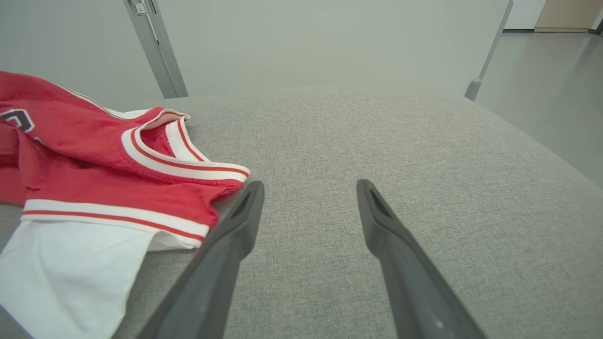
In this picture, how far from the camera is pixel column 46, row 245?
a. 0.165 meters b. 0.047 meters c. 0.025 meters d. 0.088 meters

a

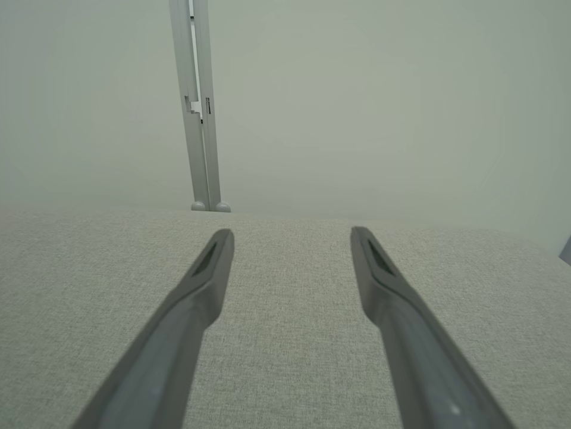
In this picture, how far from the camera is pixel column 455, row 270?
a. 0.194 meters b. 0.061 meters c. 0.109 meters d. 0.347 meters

d

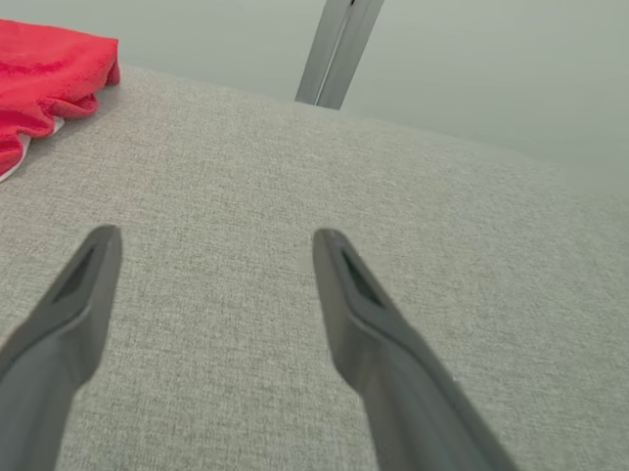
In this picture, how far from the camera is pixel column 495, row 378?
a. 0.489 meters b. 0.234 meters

b

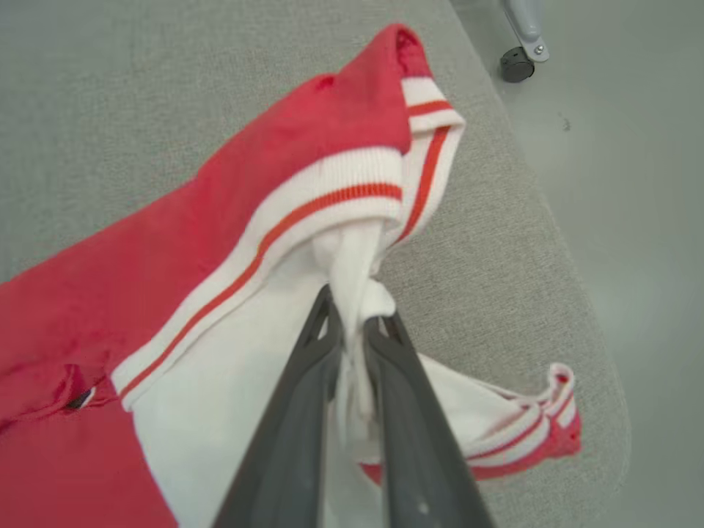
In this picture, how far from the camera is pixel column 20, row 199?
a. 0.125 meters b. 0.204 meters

b

